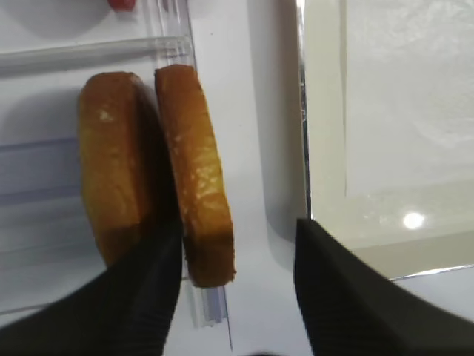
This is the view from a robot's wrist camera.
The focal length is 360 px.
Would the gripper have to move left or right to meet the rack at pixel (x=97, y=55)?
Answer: left
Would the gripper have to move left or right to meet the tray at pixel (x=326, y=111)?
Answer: right
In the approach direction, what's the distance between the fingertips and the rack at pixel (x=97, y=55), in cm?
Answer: around 10.3 centimeters
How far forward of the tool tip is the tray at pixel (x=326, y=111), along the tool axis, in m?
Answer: around 0.112 meters
